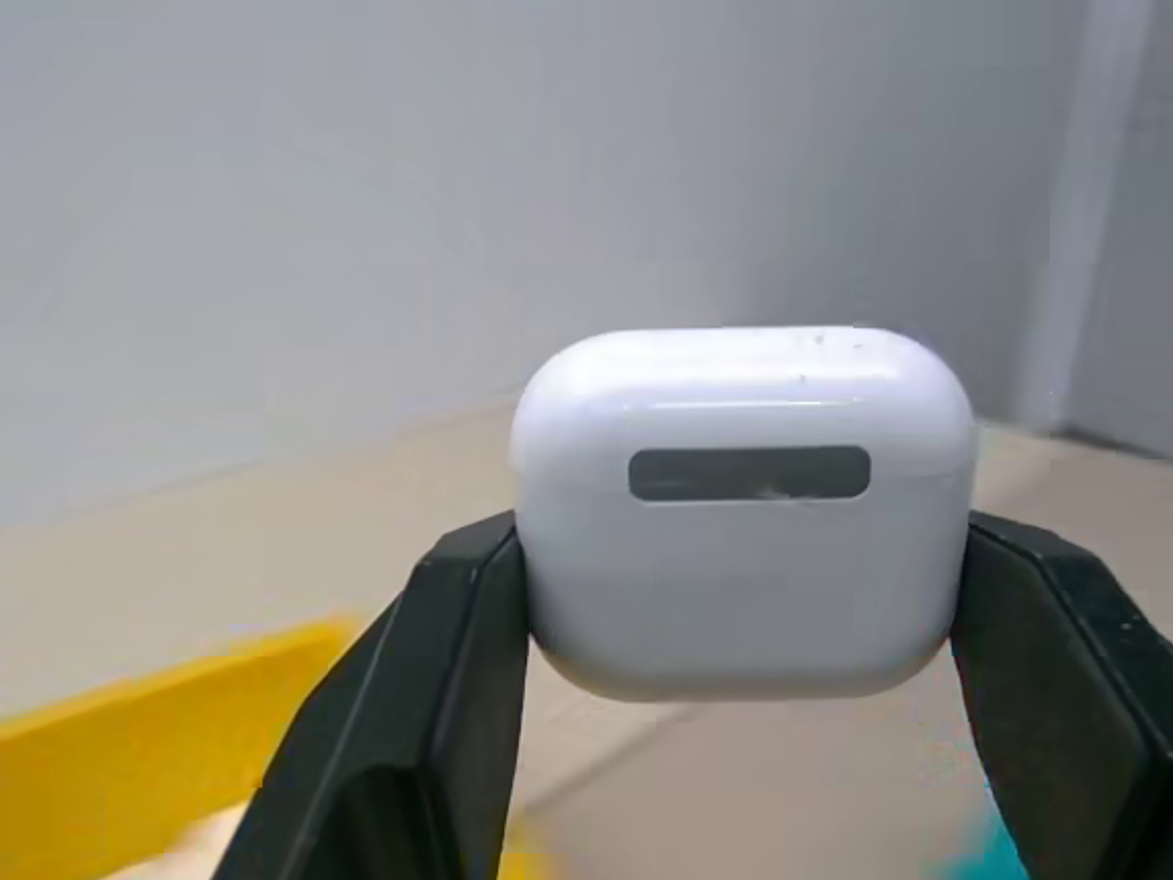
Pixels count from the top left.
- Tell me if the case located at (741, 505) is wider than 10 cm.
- no
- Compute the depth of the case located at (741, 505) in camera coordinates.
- ~8.3 cm
